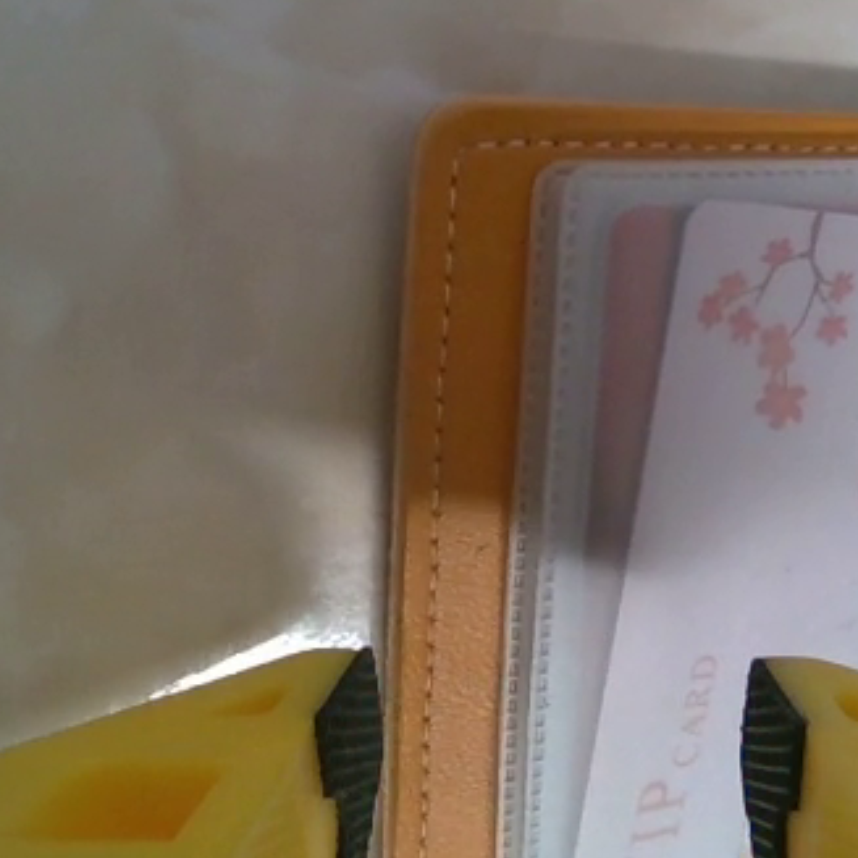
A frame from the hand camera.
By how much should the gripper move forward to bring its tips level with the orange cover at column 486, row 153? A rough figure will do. 0.02 metres.
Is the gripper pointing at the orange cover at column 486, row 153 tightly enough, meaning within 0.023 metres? no
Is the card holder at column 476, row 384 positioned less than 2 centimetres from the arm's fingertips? no
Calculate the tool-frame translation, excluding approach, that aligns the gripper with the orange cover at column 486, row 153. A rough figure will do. Left: 0.01 metres, up: 0.05 metres.
